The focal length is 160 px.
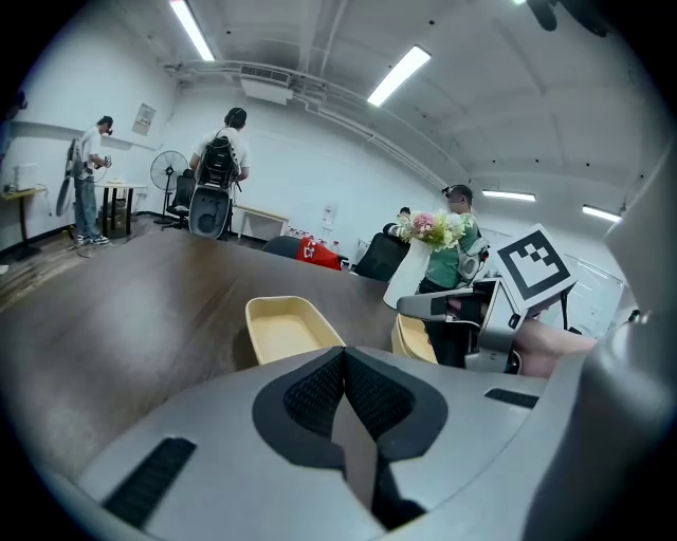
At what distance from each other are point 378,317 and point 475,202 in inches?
207.09

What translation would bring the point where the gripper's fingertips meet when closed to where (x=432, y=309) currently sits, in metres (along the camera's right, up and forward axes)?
(0.094, 0.009, 0.048)

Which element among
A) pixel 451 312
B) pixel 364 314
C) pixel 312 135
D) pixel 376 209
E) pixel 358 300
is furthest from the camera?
pixel 376 209

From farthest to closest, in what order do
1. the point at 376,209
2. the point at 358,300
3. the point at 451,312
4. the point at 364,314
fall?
the point at 376,209, the point at 358,300, the point at 364,314, the point at 451,312

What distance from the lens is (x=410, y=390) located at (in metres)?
0.055

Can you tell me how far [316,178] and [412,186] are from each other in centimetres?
223.3

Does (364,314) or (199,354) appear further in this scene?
(364,314)

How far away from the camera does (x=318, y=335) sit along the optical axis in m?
0.256

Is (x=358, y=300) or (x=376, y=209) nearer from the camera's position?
(x=358, y=300)

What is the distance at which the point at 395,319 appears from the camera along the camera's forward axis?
17.13 inches

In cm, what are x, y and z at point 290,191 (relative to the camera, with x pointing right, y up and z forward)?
(-92.6, 146.5, 279.6)

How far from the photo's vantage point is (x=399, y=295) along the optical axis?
0.494 metres

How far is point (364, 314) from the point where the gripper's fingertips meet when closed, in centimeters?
31.1

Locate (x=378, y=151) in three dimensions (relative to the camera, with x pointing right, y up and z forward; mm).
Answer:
(833, 2506, 2915)

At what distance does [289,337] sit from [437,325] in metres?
0.220

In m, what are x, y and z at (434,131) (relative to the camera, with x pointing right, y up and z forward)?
(2.033, 2.942, 2.479)

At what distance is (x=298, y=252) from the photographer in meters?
0.859

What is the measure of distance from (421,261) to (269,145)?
11.085 ft

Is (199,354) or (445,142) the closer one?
(199,354)

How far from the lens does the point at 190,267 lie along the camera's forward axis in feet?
1.003

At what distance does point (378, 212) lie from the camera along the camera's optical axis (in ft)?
11.001

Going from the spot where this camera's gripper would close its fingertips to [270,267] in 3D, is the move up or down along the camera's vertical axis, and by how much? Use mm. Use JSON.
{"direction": "up", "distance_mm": 56}

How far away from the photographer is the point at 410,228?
459 mm

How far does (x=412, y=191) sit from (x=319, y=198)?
2.199 meters

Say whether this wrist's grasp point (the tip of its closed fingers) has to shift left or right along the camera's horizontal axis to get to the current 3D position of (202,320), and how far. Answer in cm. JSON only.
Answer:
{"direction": "left", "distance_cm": 22.6}

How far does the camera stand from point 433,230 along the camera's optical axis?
0.395m

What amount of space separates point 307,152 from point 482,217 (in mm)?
4710
